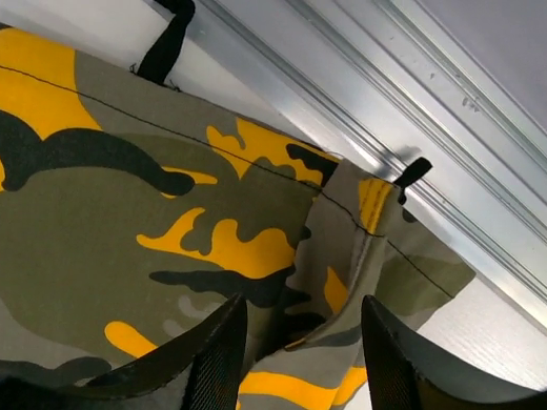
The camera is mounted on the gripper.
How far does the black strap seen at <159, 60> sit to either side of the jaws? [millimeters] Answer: Roughly 73 mm to the left.
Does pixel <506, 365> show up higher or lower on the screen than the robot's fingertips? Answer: In the 2D image, pixel <506, 365> appears lower than the robot's fingertips.
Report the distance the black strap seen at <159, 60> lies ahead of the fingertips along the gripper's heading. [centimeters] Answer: The black strap seen at <159, 60>: 12.3 cm.
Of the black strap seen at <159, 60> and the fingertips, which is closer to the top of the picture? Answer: The black strap seen at <159, 60> is closer to the top edge than the fingertips.
